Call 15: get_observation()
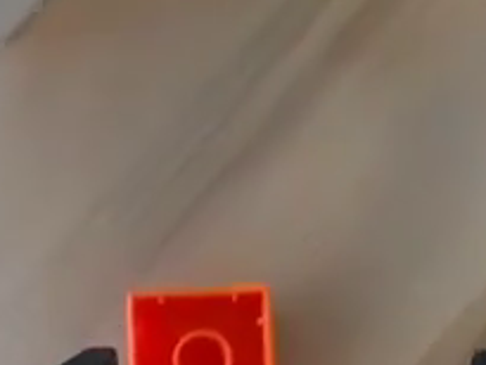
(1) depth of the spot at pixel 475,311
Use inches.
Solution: 7.4
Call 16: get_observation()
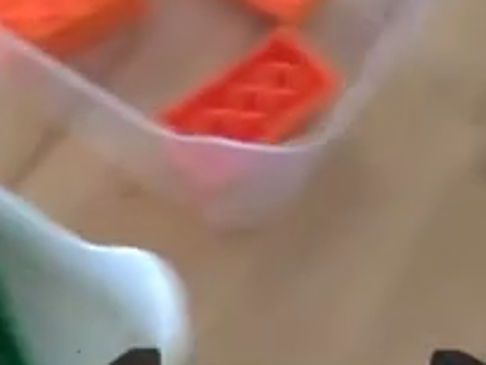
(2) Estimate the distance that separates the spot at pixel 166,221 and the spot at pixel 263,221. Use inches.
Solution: 1.4
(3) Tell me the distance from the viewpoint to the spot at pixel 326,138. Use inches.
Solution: 9.4
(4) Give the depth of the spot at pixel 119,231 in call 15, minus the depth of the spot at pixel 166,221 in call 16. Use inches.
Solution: -3.8
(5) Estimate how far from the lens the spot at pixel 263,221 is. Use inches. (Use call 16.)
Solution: 11.5
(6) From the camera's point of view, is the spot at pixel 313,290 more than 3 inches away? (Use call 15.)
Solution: Yes.
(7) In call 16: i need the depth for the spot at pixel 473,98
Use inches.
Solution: 12.9
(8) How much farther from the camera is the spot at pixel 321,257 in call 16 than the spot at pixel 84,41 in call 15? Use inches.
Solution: 3.3
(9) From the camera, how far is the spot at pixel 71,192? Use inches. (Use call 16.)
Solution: 11.6
